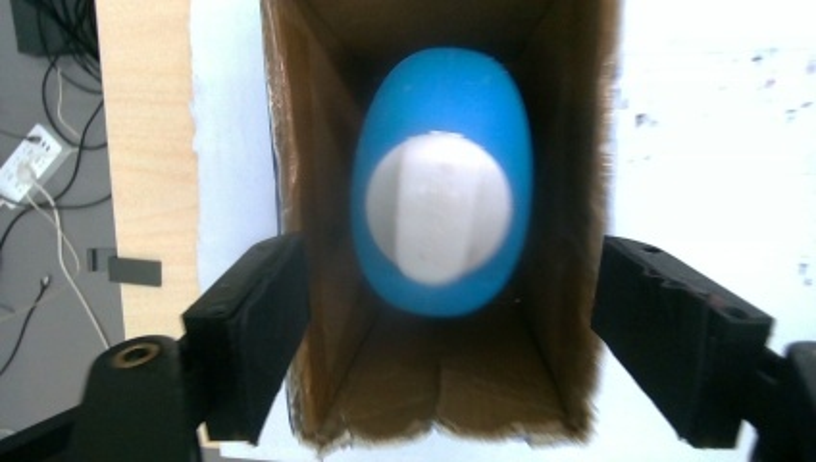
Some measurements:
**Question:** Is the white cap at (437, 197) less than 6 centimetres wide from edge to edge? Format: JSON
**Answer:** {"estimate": true}

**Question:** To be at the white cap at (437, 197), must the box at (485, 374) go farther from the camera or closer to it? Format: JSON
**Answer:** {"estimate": "closer"}

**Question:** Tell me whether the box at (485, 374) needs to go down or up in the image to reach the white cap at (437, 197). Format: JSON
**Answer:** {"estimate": "up"}

